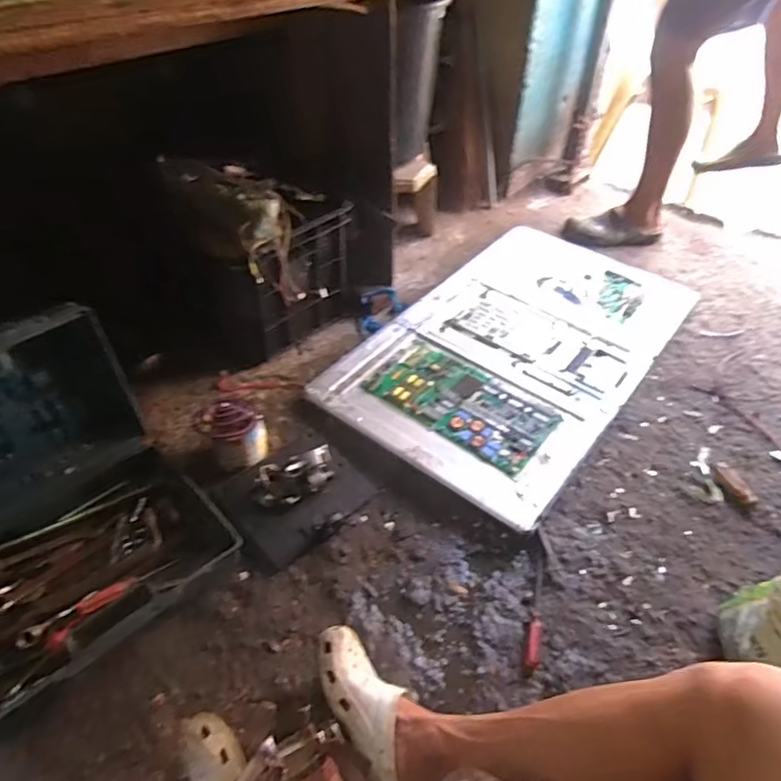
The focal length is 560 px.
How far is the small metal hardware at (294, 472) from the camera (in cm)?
104.3
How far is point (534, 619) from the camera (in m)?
0.91
